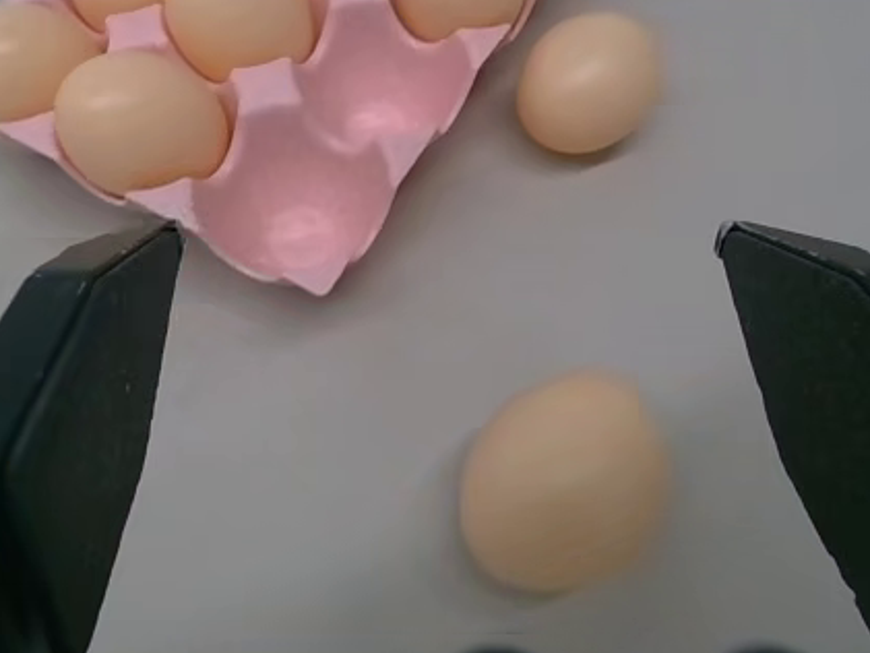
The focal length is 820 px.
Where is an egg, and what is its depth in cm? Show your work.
Location: (565, 482)
Endpoints: (462, 529), (661, 444)
Span in pixels = sqrt((661 - 462)**2 + (529 - 444)**2) = 216 px
Actual span ~ 4.0 cm
Depth = focal length * actual span / span in pixels = 820 * 4.0 / 216 = 15.2 cm
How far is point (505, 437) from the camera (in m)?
0.148
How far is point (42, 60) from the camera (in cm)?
20.5
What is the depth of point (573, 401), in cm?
14.5
